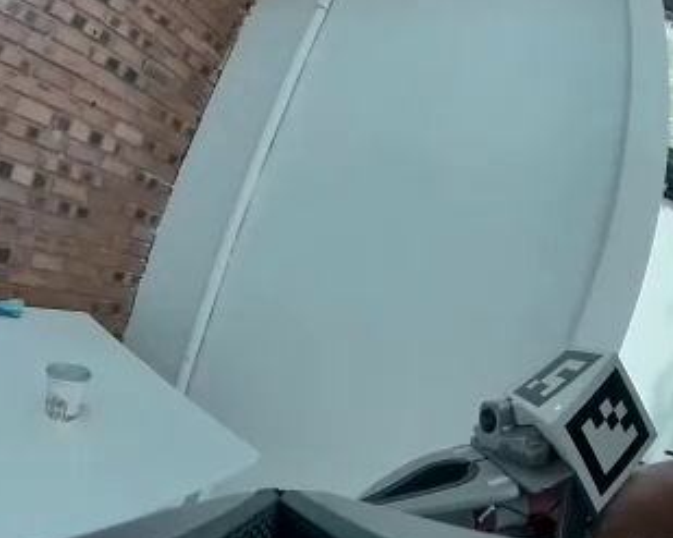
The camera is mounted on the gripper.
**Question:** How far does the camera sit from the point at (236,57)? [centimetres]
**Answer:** About 120.2 cm.

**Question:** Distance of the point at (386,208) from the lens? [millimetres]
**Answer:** Roughly 828 mm from the viewpoint.

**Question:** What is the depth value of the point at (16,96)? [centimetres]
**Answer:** That's 62.6 cm.

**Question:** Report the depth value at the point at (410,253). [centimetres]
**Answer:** About 78.1 cm.

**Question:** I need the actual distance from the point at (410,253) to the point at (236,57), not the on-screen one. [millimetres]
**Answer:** Somewhere around 1065 mm.

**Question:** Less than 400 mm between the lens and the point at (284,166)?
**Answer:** No

